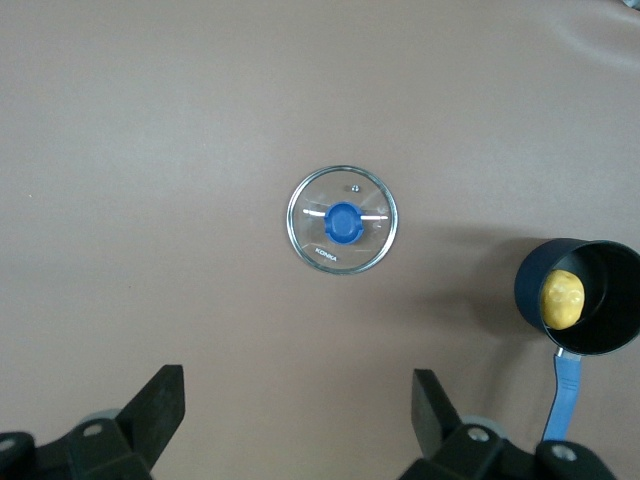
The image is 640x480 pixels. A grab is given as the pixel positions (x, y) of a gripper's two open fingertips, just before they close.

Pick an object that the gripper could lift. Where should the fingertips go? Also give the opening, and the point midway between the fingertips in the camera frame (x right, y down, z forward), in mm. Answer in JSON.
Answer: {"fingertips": [[318, 222], [366, 222]], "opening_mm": 73, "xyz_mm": [29, -33, 588]}

